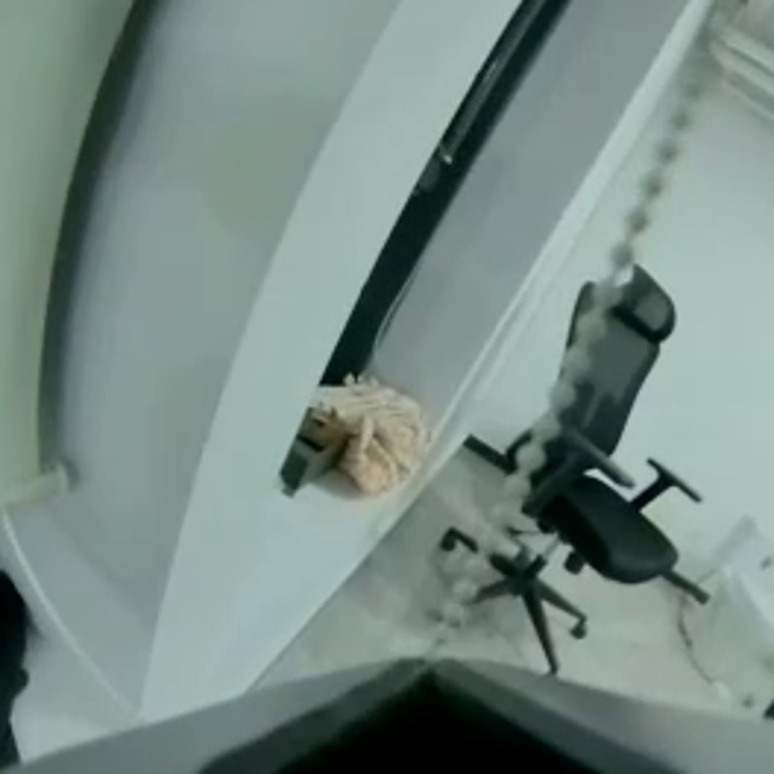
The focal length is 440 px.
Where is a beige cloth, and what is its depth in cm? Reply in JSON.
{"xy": [379, 423], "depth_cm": 84.1}
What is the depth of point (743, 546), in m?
2.01
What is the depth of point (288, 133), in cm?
13.4
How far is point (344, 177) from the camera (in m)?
0.15
